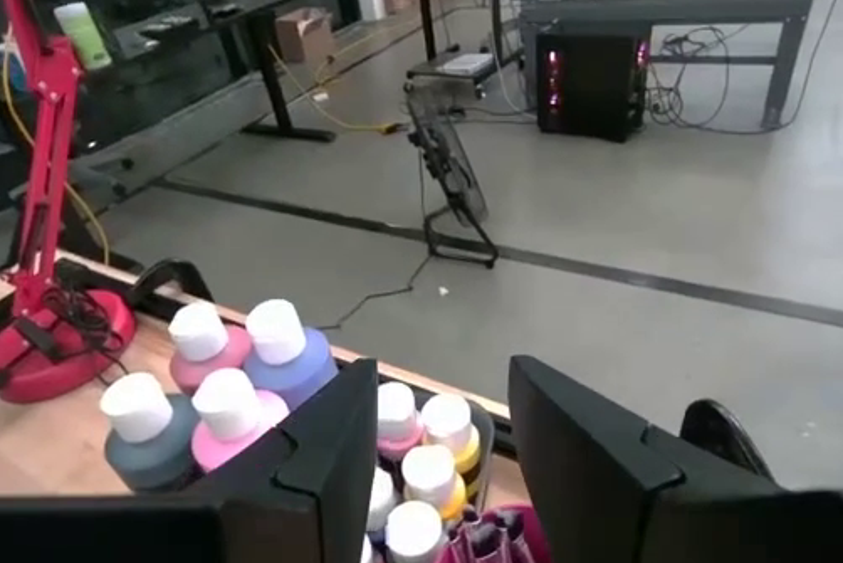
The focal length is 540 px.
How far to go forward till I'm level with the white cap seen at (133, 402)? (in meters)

0.129 meters

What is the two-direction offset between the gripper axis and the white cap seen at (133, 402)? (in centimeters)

left 14.1 centimeters / down 9.1 centimeters

